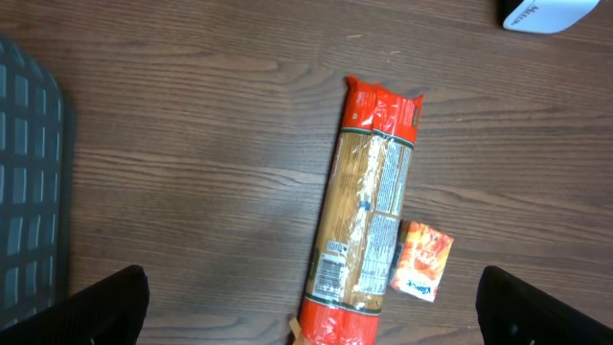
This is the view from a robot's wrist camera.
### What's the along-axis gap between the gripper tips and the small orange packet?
19.5 centimeters

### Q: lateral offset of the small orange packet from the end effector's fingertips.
right: 12.5 centimeters

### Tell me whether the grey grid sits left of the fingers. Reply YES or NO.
YES

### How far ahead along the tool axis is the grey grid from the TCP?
17.5 centimeters

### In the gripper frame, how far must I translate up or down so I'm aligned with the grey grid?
up: 2.1 centimeters

